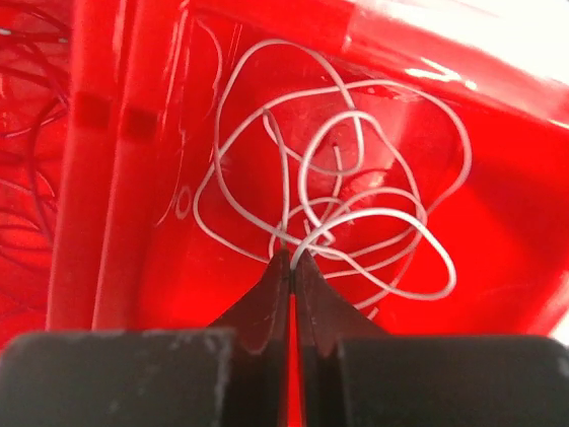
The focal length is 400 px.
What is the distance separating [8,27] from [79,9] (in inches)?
3.77

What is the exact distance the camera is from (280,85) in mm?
146

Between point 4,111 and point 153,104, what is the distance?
0.363ft

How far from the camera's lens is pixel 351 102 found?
149 millimetres

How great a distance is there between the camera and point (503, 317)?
0.114 m

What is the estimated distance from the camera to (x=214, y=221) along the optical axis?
172 mm

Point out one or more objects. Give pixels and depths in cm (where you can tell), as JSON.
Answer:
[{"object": "dividing wall", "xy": [102, 154], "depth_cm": 8.3}, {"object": "curly white cable", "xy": [377, 205]}]

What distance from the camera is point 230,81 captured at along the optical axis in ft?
0.470

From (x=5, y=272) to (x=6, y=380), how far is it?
0.599 ft

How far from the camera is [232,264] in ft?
0.595

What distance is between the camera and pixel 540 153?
0.111m

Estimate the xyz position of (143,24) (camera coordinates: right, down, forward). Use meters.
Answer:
(-0.026, -0.034, 0.072)

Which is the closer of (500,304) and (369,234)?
(500,304)

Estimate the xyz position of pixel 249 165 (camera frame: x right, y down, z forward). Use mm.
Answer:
(-14, -19, 161)

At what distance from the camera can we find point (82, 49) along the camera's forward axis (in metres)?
0.074

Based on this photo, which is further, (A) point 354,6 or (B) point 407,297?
(B) point 407,297

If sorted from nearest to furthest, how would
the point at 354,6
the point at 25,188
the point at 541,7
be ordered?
1. the point at 354,6
2. the point at 541,7
3. the point at 25,188

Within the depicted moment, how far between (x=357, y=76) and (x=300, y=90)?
0.071 ft
